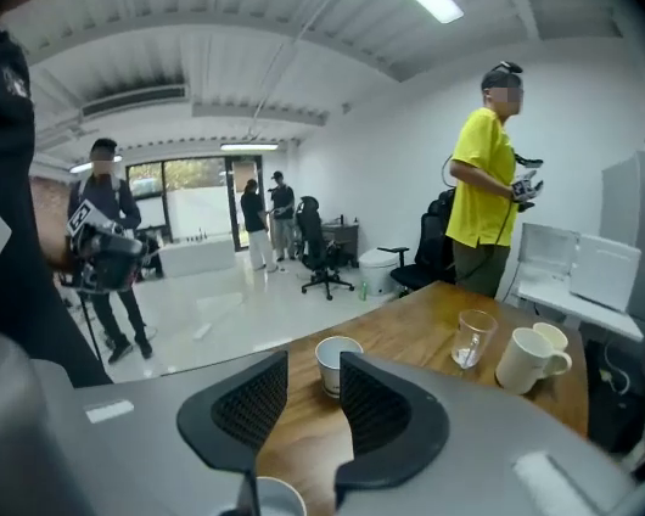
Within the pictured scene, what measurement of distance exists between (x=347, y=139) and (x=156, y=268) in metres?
4.396

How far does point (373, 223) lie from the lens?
272.2cm

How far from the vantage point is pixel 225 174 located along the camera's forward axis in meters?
4.154

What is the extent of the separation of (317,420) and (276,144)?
15.061 ft

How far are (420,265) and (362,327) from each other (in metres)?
1.723

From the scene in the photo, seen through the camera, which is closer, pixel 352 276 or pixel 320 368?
pixel 320 368

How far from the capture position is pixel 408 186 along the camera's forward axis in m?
2.099

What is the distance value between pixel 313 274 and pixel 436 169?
2.219 m

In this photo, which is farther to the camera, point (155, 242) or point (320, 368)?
point (155, 242)

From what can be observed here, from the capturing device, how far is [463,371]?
28.5cm

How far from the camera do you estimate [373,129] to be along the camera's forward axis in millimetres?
2346

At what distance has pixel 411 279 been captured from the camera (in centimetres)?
154.6

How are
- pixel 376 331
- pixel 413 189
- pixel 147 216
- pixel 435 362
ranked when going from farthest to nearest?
pixel 147 216, pixel 413 189, pixel 376 331, pixel 435 362

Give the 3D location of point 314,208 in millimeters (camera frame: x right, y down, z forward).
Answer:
(-81, -522, 1894)

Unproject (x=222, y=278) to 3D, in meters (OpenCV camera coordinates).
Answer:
(-1.693, 0.339, 2.817)

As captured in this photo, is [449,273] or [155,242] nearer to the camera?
[449,273]

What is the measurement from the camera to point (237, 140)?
380.3 cm

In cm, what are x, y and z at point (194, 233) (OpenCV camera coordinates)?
(-328.1, -65.6, 404.2)

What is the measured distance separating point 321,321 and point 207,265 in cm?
265.9

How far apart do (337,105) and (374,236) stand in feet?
7.943

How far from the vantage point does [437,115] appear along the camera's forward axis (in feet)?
5.059

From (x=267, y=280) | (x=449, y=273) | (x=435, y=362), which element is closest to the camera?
(x=435, y=362)

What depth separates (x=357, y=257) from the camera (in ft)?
10.248
